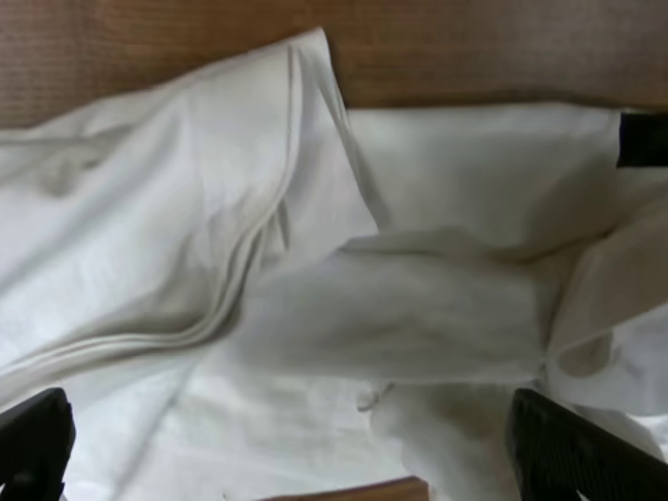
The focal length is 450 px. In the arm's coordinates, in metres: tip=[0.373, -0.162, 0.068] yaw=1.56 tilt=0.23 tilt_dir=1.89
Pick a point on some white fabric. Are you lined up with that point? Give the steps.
White fabric: pixel (203, 255)
Going straight down, the gripper lands at: (246, 268)
Gap right in the picture ≈ -0.014 m
Gap up in the picture ≈ 0.005 m
Picture right, in the arm's axes = (cos(yaw), sin(yaw)) = (cos(1.56), sin(1.56)) = (0.011, 1.000)
Picture up, in the arm's axes = (-sin(yaw), cos(yaw)) = (-1.000, 0.011)
Move = gap right × picture right + gap up × picture up = -0.014 × (0.011, 1.000) + 0.005 × (-1.000, 0.011) = (-0.005, -0.014) m
Goal = tip + move = (0.373, -0.162) + (-0.005, -0.014) = (0.368, -0.176) m
Distance to move = √((-0.005)² + (-0.014)²) = 0.015 m
Lined up (within 0.02 m)? 0.015 < 0.02, so yes
